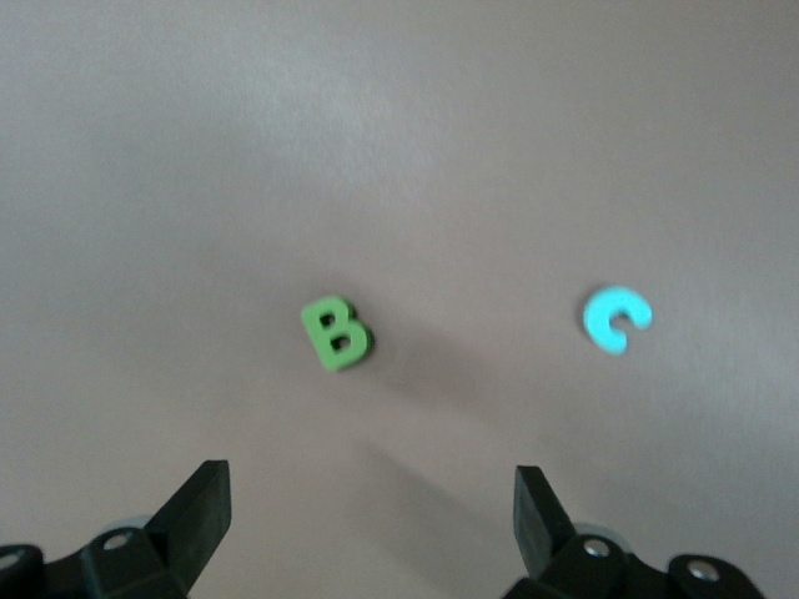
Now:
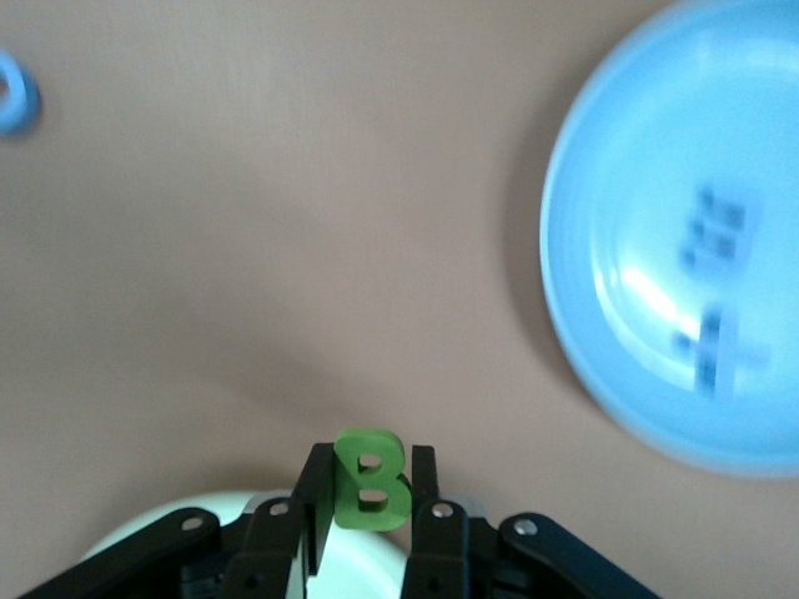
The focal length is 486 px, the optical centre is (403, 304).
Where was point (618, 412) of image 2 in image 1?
out of view
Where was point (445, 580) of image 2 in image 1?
on the gripper
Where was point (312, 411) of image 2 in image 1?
out of view
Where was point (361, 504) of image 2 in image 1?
moved
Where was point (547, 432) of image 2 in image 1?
out of view
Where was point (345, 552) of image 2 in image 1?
out of view
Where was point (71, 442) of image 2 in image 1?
out of view
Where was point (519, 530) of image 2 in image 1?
on the gripper
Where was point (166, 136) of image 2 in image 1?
out of view
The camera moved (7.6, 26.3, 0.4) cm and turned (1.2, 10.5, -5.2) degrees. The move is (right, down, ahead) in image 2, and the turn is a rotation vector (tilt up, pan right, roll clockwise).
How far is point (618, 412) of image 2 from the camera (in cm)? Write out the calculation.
Match in image 1: out of view, so can't triangulate
Estimated depth ≈ 21.7 cm
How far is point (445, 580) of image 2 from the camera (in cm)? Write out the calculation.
Match in image 1: it moves with the camera, so can't triangulate
Estimated depth ≈ 8.8 cm
